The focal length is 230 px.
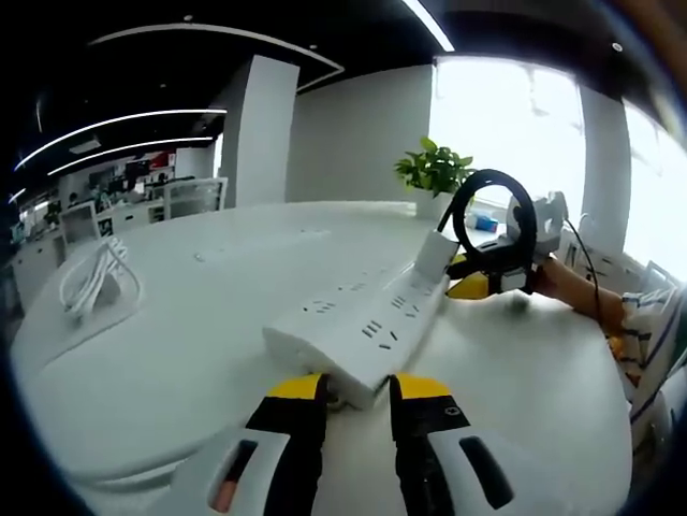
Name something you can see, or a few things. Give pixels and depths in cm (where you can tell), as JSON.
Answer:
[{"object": "desk", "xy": [161, 355]}, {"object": "potted plant", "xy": [435, 172], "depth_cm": 82.4}, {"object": "long white power strip", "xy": [360, 333], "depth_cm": 13.0}, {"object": "bundled white cord", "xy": [94, 288]}]

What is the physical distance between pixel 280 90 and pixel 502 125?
2.635 meters

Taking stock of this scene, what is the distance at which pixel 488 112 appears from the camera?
1.569 meters

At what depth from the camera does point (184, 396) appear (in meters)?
0.102

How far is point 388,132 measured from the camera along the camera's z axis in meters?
2.306

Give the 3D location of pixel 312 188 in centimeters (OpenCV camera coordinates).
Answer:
(-59.7, -122.3, 322.7)

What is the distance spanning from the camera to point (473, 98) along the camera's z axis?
63.09 inches

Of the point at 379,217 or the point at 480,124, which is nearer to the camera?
the point at 379,217

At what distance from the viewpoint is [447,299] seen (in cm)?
26.4

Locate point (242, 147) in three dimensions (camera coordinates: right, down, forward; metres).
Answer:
(-1.311, -1.450, 2.178)

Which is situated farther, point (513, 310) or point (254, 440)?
point (513, 310)

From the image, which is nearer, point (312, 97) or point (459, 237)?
point (459, 237)

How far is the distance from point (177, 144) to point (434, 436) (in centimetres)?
611.0

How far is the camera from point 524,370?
0.146m

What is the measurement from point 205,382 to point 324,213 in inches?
28.02

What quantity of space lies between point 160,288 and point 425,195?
92.5 cm

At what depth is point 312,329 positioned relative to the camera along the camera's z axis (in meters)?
0.125

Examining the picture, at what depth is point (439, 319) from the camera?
0.730ft
